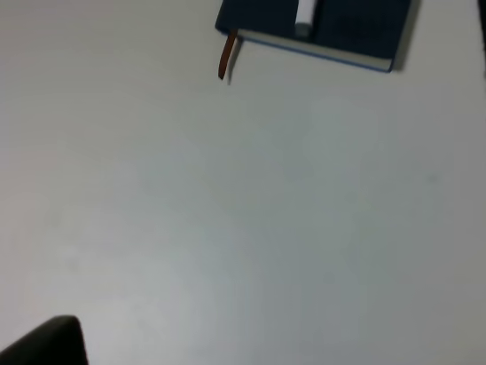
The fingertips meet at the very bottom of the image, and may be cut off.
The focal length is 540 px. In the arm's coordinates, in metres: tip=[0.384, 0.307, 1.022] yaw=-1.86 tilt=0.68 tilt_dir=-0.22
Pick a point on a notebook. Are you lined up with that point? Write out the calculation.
Notebook: pixel (355, 27)
Going straight down, the gripper lands at: (315, 360)
Offset right in the picture ≈ 0.037 m
Offset up in the picture ≈ 0.265 m
Picture right, in the arm's axes = (cos(yaw), sin(yaw)) = (cos(-1.86), sin(-1.86)) = (-0.285, -0.958)
Picture up, in the arm's axes = (-sin(yaw), cos(yaw)) = (0.958, -0.285)
Move = offset right × picture right + offset up × picture up = 0.037 × (-0.285, -0.958) + 0.265 × (0.958, -0.285) = (0.243, -0.111) m
New position = tip + move = (0.384, 0.307) + (0.243, -0.111) = (0.627, 0.196) m
Distance to move = √(0.243² + (-0.111)²) = 0.267 m
Lined up (within 0.02 m)? 0.267 ≥ 0.02, so no
